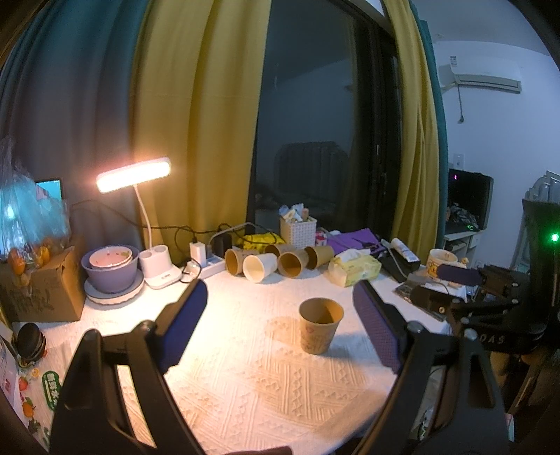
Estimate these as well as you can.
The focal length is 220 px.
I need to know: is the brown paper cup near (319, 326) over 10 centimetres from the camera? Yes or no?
yes
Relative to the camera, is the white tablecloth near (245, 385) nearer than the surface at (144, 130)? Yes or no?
yes
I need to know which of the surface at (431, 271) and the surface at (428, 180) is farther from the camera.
the surface at (428, 180)
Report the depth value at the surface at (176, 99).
44.5 centimetres
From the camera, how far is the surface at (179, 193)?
53.9 centimetres
